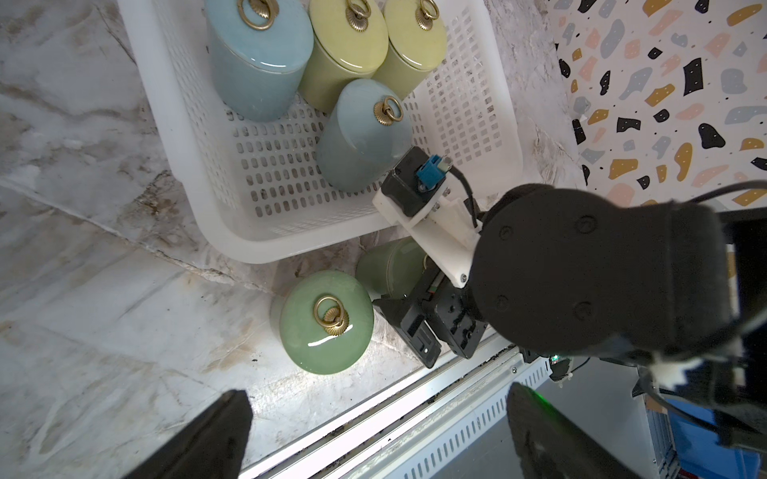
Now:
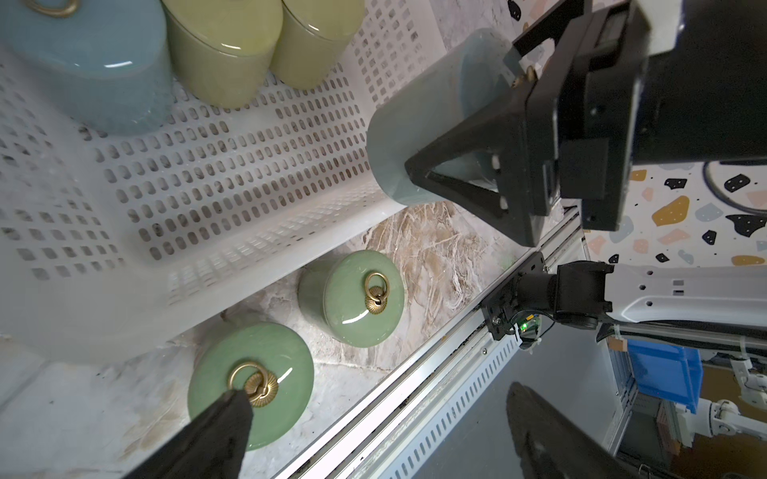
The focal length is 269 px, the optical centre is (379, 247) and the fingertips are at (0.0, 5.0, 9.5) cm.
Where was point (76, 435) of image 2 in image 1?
[178, 342]
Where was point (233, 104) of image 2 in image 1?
[331, 110]
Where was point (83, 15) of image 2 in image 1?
[269, 32]
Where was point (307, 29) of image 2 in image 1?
[402, 59]
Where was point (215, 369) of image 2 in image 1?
[304, 296]
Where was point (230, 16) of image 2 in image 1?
[352, 44]
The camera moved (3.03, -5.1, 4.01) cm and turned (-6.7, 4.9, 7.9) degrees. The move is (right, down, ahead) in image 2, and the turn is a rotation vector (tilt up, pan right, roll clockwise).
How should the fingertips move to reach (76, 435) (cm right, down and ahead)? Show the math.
In image 1: (178, 342)
Lens distortion: small
Without the rotation = (178, 342) rotated by (6.7, -4.9, -7.9) degrees = (163, 342)
Parallax in y = 342 - 435 = -93 px
Pixels from centre = 342 - 247 = 95 px
Depth = (focal length * move down - pixels from centre * move ahead) / parallax = (269 * (-5.1) - 95 * 4.01) / (-93) = (-1371.9 - 380.95) / (-93) = -1752.85 / (-93) = 18.8 cm
Right of the camera ≈ -21.4 cm
Down from the camera ≈ 12.3 cm
Offset = (right, down, depth) - fingertips = (-21.4, 12.3, 18.8) - (0.0, 5.0, 9.5) = (-21.4, 7.3, 9.3) cm
Between the fingers? no
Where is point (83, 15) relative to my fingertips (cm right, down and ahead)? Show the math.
In image 1: (269, 32)
Lens distortion: small
Without the rotation = (269, 32) rotated by (6.7, -4.9, -7.9) degrees = (191, -15)
Parallax in x = 191 - 83 = 108 px
Pixels from centre = 191 - 379 = -188 px
Depth = (focal length * move right - pixels from centre * move ahead) / parallax = (269 * 3.03 - (-188) * 4.01) / 108 = (815.07 - (-753.88)) / 108 = 1568.95 / 108 = 14.5 cm
Right of the camera ≈ -16.0 cm
Down from the camera ≈ -11.8 cm
Offset = (right, down, depth) - fingertips = (-16.0, -11.8, 14.5) - (0.0, 5.0, 9.5) = (-16.0, -16.8, 5.0) cm
Between the fingers? no
